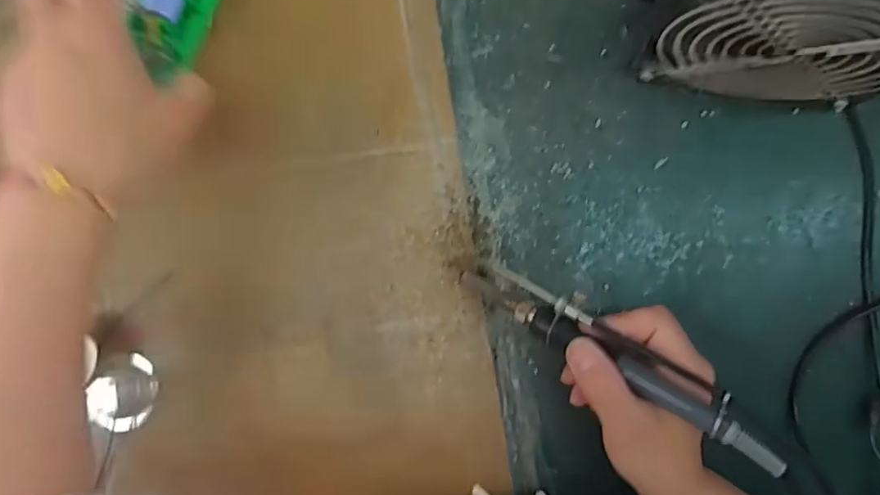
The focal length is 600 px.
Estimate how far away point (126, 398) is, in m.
0.35
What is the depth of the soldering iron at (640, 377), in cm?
31.7
